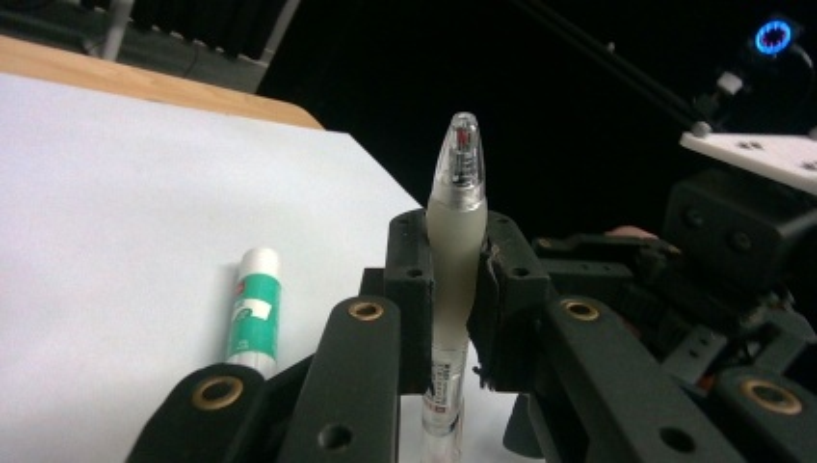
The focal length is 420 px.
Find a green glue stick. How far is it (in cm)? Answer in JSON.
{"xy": [253, 326], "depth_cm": 21.5}
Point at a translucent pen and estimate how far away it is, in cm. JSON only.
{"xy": [457, 207], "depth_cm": 8.6}
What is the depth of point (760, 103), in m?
0.90
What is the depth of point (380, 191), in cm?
50.8
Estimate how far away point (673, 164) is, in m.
0.95
